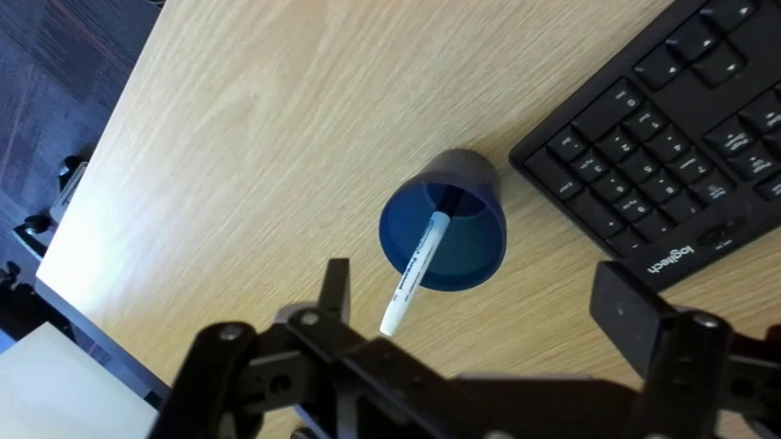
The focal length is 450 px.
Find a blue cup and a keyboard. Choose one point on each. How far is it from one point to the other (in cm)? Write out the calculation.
Blue cup: at (470, 252), depth: about 29.1 cm
Keyboard: at (649, 157), depth: about 26.5 cm
Gap across the image: about 11.7 cm
Depth gap = 29.1 - 26.5 = 2.6 cm
Total distance = sqrt(gap across the image^2 + depth gap^2) = sqrt(11.7^2 + 2.6^2) = 12.0 cm
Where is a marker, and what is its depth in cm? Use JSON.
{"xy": [435, 230], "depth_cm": 27.9}
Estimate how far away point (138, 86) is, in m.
0.365
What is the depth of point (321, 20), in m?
0.296
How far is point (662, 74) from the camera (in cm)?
24.4
